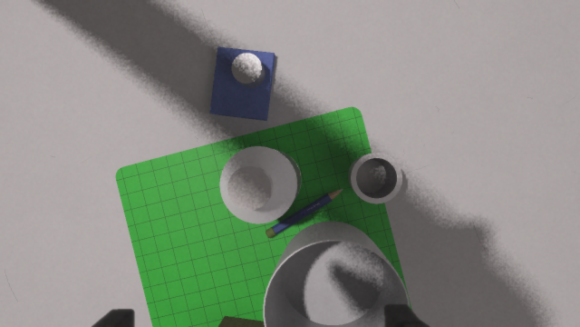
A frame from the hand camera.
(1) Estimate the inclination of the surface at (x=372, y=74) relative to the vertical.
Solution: around 90 deg
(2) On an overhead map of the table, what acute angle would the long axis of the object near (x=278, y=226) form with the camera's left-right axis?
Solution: around 32 deg
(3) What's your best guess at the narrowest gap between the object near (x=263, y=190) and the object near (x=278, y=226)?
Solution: around 10 mm
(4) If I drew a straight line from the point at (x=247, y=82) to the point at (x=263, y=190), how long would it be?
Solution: around 136 mm
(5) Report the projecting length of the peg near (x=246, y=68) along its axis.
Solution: around 24 mm
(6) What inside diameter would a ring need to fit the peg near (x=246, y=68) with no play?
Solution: around 28 mm
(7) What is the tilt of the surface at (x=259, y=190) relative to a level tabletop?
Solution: around 0 deg
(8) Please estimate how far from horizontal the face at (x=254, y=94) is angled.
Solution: around 0 deg
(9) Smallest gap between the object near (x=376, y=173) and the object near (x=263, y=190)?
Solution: around 44 mm
